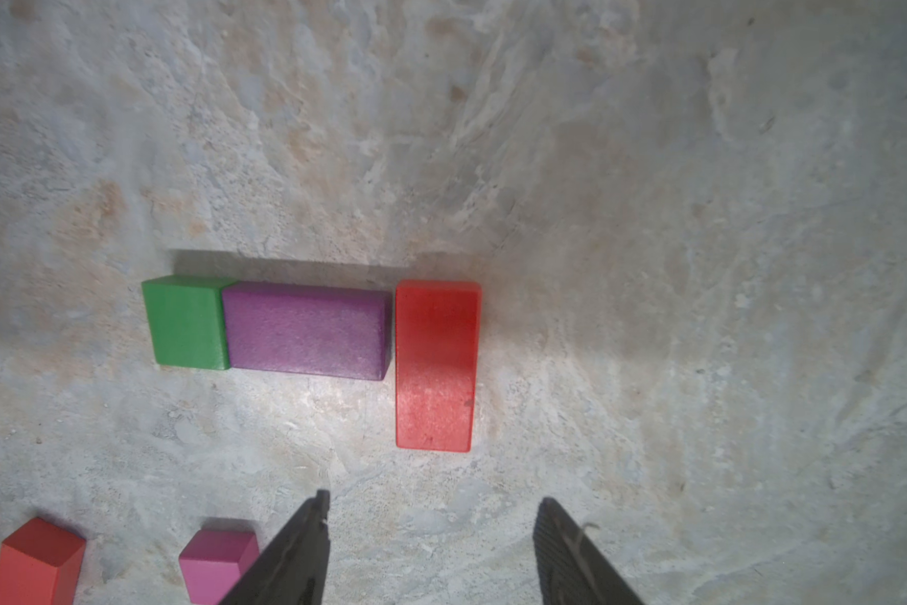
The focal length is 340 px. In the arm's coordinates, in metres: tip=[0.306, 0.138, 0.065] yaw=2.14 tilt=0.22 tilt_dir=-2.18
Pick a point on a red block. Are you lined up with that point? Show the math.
Red block: pixel (438, 307)
Where the gripper would land: (440, 429)
Gap right in the image ≈ -0.001 m
Gap up in the image ≈ 0.045 m
Image right, in the arm's axes = (cos(yaw), sin(yaw)) = (cos(2.14), sin(2.14)) = (-0.539, 0.842)
Image up, in the arm's axes = (-sin(yaw), cos(yaw)) = (-0.842, -0.539)
Move = gap right * image right + gap up * image up = -0.001 * (-0.539, 0.842) + 0.045 * (-0.842, -0.539) = (-0.037, -0.025) m
Target = tip + move = (0.306, 0.138) + (-0.037, -0.025) = (0.269, 0.113) m
Length of the move = sqrt((-0.037)^2 + (-0.025)^2) = 0.045 m
Lined up (within 0.02 m)? 0.045 >= 0.02, so no
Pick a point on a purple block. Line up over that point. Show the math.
Purple block: pixel (295, 329)
Where the gripper would land: (440, 429)
Gap right in the image ≈ -0.054 m
Gap up in the image ≈ 0.036 m
Image right, in the arm's axes = (cos(yaw), sin(yaw)) = (cos(2.14), sin(2.14)) = (-0.539, 0.842)
Image up, in the arm's axes = (-sin(yaw), cos(yaw)) = (-0.842, -0.539)
Move = gap right * image right + gap up * image up = -0.054 * (-0.539, 0.842) + 0.036 * (-0.842, -0.539) = (-0.001, -0.065) m
Target = tip + move = (0.306, 0.138) + (-0.001, -0.065) = (0.305, 0.073) m
Length of the move = sqrt((-0.001)^2 + (-0.065)^2) = 0.065 m
Lined up already (within 0.02 m)? 0.065 >= 0.02, so no
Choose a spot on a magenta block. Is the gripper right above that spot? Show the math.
Magenta block: pixel (219, 555)
Where the gripper would land: (440, 429)
Gap right in the image ≈ -0.104 m
Gap up in the image ≈ -0.072 m
Image right, in the arm's axes = (cos(yaw), sin(yaw)) = (cos(2.14), sin(2.14)) = (-0.539, 0.842)
Image up, in the arm's axes = (-sin(yaw), cos(yaw)) = (-0.842, -0.539)
Move = gap right * image right + gap up * image up = -0.104 * (-0.539, 0.842) + (-0.072) * (-0.842, -0.539) = (0.117, -0.049) m
Target = tip + move = (0.306, 0.138) + (0.117, -0.049) = (0.423, 0.089) m
Length of the move = sqrt(0.117^2 + (-0.049)^2) = 0.127 m
Lined up (within 0.02 m)? 0.127 >= 0.02, so no
